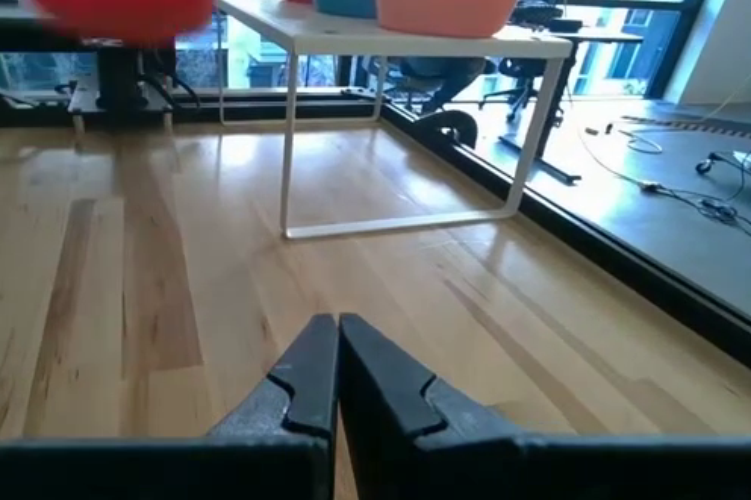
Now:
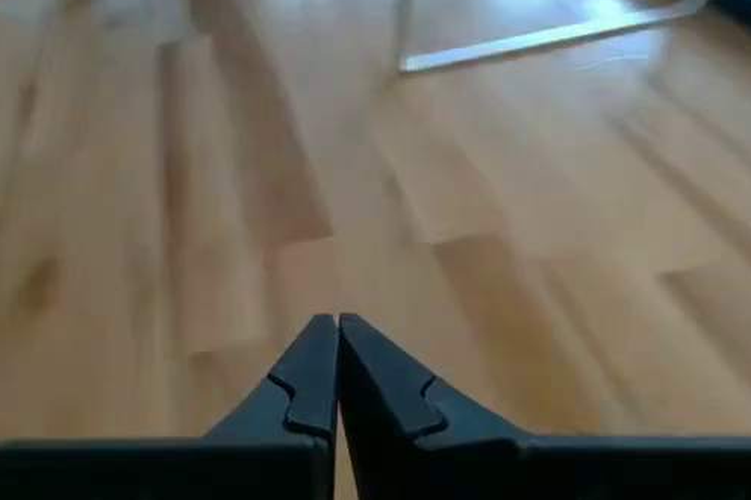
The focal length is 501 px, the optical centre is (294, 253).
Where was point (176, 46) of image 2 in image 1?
[91, 202]
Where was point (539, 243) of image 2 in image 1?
hidden
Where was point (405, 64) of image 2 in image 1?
[288, 232]
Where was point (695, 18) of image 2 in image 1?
[513, 220]
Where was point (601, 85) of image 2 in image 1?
[443, 260]
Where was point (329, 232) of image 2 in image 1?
[200, 362]
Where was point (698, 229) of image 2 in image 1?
[512, 373]
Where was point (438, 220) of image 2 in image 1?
hidden
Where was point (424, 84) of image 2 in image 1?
[303, 248]
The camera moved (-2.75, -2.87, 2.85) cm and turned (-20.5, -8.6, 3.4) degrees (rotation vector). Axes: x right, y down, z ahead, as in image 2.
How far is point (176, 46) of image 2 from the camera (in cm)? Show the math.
In image 1: (91, 202)
Lens distortion: small
Without the rotation = (91, 202) rotated by (20.5, 8.6, -3.4) degrees = (151, 24)
Disparity in x = 151 - 176 = -25 px
Pixels from centre = 151 - 294 = -143 px
Depth = (focal length * move right - pixels from centre * move ahead) / disparity = (501 * (-2.75) - (-143) * 2.85) / (-25) = (-1377.75 - (-407.55)) / (-25) = -970.2 / (-25) = 38.8 cm
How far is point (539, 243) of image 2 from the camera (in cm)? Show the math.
In image 1: hidden, so can't triangulate
Depth: about 24.2 cm
